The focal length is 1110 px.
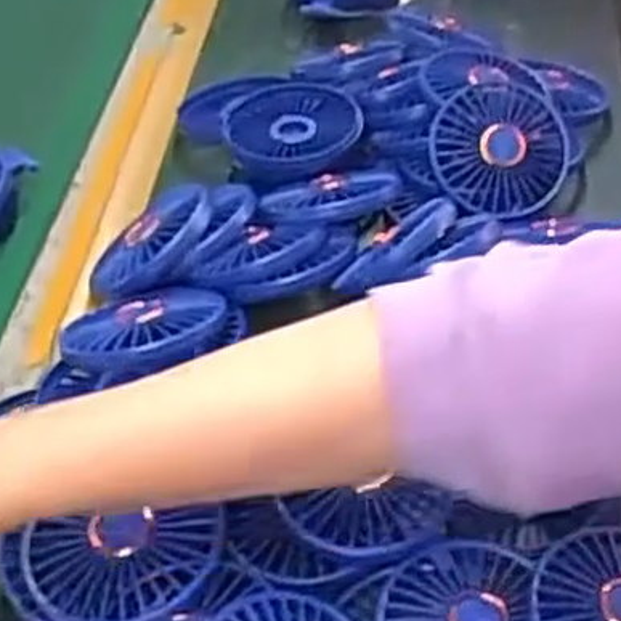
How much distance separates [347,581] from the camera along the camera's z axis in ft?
1.674

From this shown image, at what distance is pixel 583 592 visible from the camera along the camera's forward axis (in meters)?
0.493

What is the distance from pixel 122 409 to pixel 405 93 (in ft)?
1.151

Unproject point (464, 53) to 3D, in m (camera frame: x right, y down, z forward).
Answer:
(0.103, -0.172, 0.735)

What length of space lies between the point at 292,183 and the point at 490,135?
0.126 metres

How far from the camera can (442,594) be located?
0.507 m

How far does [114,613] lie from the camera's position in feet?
1.633

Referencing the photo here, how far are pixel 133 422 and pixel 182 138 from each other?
367 millimetres

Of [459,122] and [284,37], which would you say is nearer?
[459,122]

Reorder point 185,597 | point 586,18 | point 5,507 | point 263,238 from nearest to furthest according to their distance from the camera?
point 5,507 < point 185,597 < point 263,238 < point 586,18

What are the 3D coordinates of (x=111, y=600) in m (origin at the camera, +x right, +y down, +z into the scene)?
(-0.085, 0.125, 0.499)

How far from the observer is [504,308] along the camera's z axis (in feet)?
1.359

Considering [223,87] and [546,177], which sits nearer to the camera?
[546,177]

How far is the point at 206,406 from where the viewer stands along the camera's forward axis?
45.7 centimetres

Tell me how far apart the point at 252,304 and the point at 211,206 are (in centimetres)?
6.8

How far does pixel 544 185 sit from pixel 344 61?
17.8 cm

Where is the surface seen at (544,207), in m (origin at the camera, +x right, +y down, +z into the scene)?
(0.142, -0.063, 0.666)

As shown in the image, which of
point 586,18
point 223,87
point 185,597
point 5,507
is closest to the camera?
point 5,507

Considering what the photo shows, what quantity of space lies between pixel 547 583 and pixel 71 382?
26.6 centimetres

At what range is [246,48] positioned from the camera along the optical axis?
0.857 meters

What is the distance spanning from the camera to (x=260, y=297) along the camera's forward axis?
622 mm

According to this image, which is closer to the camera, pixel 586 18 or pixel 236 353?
pixel 236 353

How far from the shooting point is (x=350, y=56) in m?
0.759
